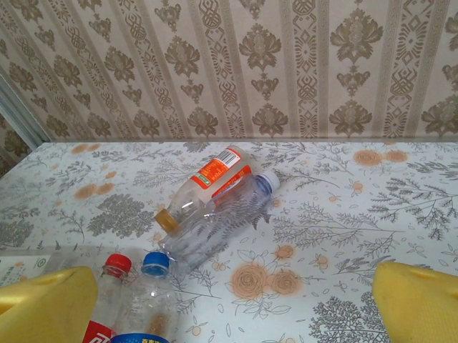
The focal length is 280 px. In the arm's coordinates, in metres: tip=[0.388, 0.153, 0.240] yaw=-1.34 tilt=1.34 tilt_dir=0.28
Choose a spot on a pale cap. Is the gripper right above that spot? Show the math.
Pale cap: pixel (270, 180)
Spot straight below the gripper: below the image
Gap right in the image ≈ 0.019 m
Gap up in the image ≈ 0.245 m
Image right, in the arm's axes = (cos(yaw), sin(yaw)) = (cos(-1.34), sin(-1.34)) = (0.229, -0.973)
Image up, in the arm's axes = (-sin(yaw), cos(yaw)) = (0.973, 0.229)
Move = gap right × image right + gap up × image up = 0.019 × (0.229, -0.973) + 0.245 × (0.973, 0.229) = (0.243, 0.038) m
Target = tip + move = (0.388, 0.153) + (0.243, 0.038) = (0.631, 0.191) m
Distance to move = √(0.243² + 0.038²) = 0.246 m
Lined up (within 0.02 m)? 0.246 ≥ 0.02, so no
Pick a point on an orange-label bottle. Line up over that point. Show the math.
Orange-label bottle: pixel (215, 172)
Spot straight below the gripper: below the image
Gap right in the image ≈ -0.055 m
Gap up in the image ≈ 0.256 m
Image right, in the arm's axes = (cos(yaw), sin(yaw)) = (cos(-1.34), sin(-1.34)) = (0.229, -0.973)
Image up, in the arm's axes = (-sin(yaw), cos(yaw)) = (0.973, 0.229)
Move = gap right × image right + gap up × image up = -0.055 × (0.229, -0.973) + 0.256 × (0.973, 0.229) = (0.236, 0.112) m
Target = tip + move = (0.388, 0.153) + (0.236, 0.112) = (0.624, 0.265) m
Distance to move = √(0.236² + 0.112²) = 0.261 m
Lined up already (within 0.02 m)? 0.261 ≥ 0.02, so no
